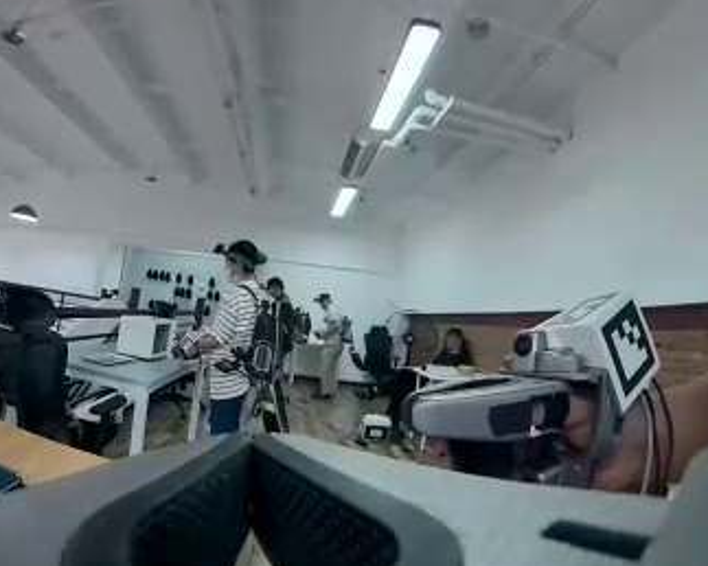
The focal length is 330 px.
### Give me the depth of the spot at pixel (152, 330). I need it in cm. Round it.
179 centimeters

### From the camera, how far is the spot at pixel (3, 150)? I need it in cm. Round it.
340 centimeters

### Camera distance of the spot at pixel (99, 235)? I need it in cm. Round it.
475 centimeters

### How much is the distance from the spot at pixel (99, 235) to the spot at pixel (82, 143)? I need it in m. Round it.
1.73 meters

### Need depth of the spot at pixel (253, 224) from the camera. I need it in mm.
5684 millimeters

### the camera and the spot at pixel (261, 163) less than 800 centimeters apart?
Yes

